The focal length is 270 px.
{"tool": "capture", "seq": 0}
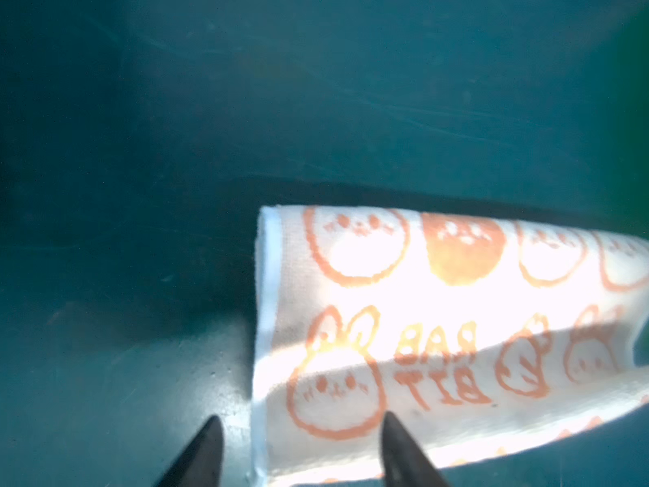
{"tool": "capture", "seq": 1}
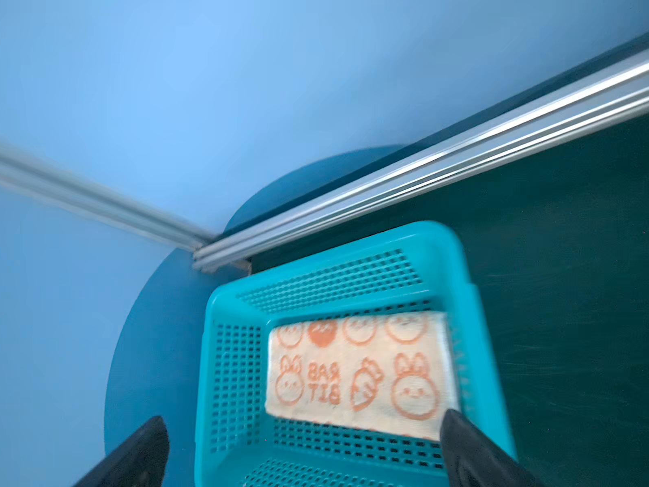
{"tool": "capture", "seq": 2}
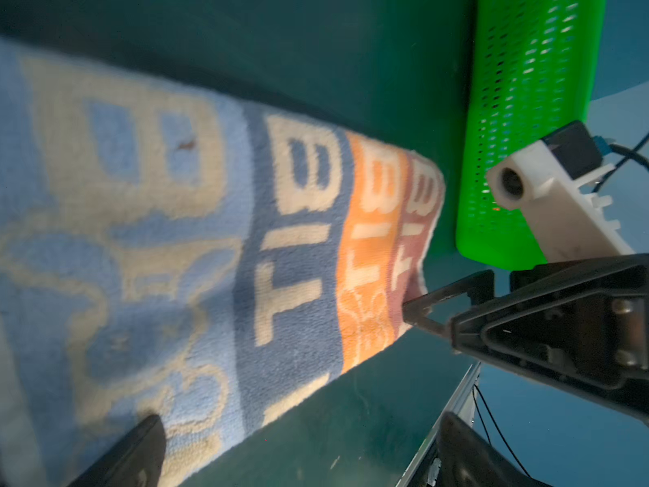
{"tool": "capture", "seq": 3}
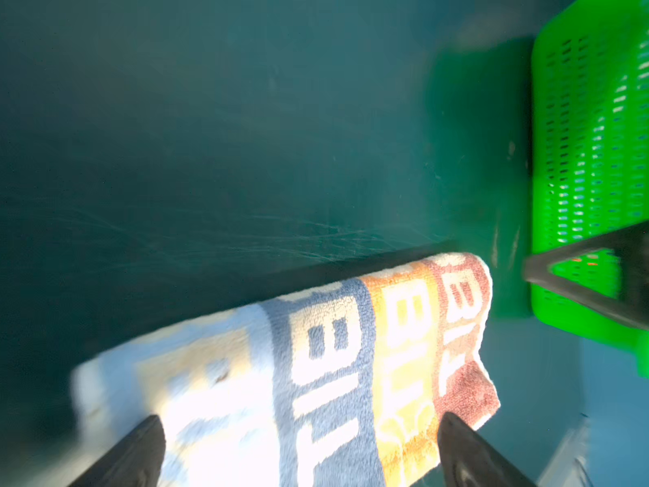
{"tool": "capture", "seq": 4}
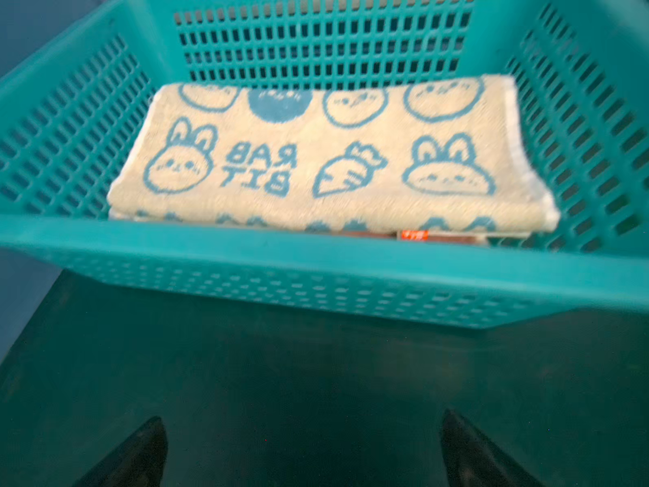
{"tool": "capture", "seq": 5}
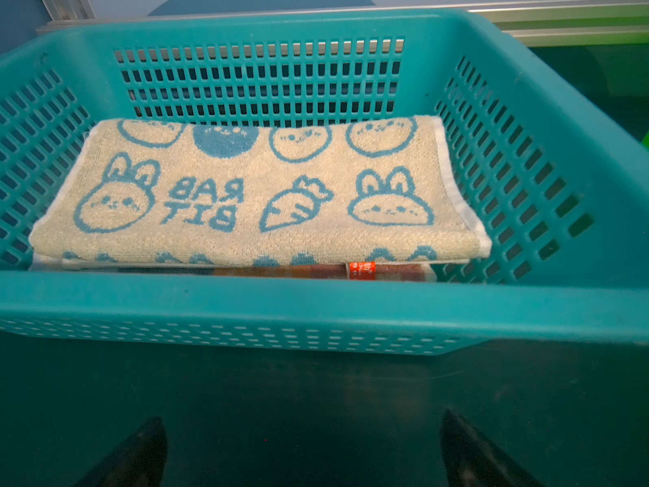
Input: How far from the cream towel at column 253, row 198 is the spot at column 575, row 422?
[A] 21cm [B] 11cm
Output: [A]
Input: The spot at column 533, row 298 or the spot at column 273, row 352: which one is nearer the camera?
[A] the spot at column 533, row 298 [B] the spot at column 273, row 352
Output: [A]
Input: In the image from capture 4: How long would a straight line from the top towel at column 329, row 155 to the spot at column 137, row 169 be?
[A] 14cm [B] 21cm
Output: [A]
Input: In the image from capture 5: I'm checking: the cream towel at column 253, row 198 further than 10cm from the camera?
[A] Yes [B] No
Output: [A]
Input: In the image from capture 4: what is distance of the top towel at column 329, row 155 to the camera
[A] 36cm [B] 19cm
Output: [B]
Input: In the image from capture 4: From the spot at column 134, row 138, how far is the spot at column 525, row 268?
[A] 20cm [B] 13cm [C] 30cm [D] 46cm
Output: [C]
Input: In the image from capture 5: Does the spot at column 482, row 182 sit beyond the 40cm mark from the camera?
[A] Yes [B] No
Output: [B]
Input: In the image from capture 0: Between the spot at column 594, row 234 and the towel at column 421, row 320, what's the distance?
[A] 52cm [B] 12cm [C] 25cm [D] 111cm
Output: [B]
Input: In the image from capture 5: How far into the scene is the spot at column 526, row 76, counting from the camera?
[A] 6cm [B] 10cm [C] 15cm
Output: [C]
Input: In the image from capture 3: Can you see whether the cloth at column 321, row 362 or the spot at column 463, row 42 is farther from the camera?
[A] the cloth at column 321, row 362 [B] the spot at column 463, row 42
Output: [B]
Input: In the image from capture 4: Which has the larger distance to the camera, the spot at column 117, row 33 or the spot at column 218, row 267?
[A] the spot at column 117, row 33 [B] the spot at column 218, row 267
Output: [A]
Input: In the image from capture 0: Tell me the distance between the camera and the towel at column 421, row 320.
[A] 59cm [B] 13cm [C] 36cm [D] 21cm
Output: [B]
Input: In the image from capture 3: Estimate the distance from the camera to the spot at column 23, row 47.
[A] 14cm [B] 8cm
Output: [B]
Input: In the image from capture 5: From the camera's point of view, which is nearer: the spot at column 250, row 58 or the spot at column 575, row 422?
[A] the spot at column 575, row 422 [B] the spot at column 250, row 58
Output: [A]
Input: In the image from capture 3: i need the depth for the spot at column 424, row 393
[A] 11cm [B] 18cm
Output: [B]
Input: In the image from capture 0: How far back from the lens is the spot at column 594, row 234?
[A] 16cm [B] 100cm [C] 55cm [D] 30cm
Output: [A]
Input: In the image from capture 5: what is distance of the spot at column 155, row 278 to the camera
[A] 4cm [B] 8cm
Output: [B]
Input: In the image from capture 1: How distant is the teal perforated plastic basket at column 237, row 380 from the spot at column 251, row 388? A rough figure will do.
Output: 3cm.
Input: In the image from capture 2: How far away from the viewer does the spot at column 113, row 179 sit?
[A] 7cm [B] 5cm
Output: [A]
